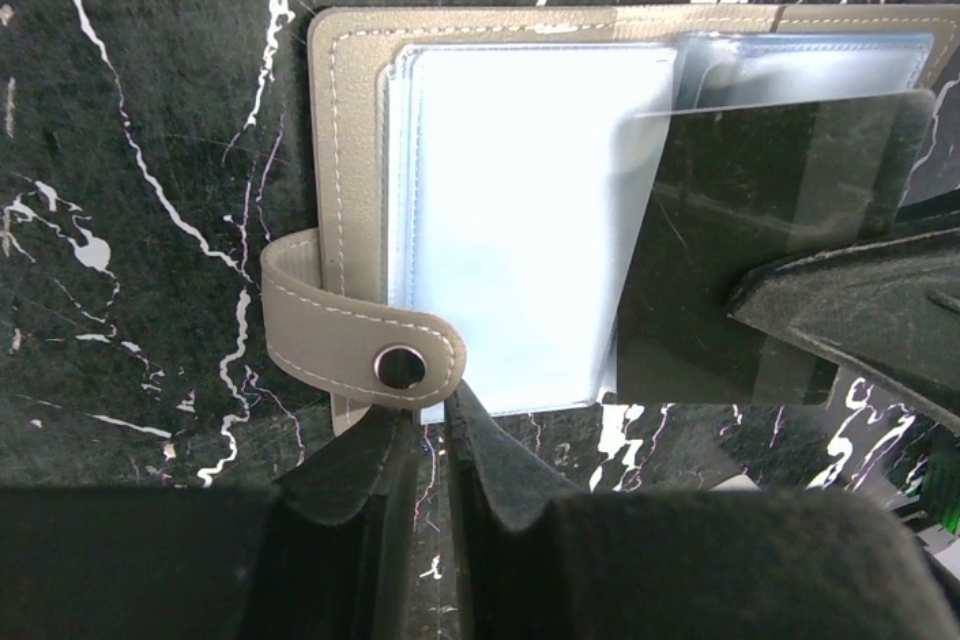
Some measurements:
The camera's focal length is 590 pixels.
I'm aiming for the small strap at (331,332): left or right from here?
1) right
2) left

2

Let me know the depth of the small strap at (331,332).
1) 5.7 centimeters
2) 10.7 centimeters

2

